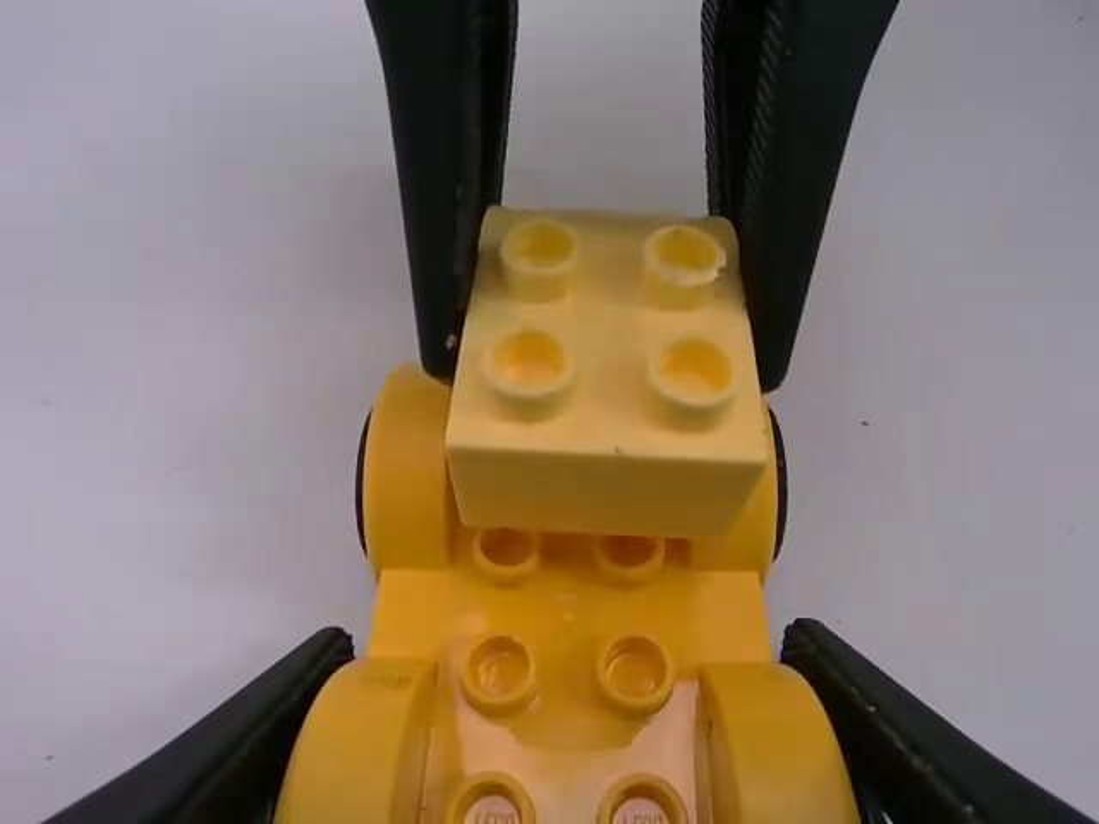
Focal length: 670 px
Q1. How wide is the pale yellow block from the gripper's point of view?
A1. About 3.2 cm.

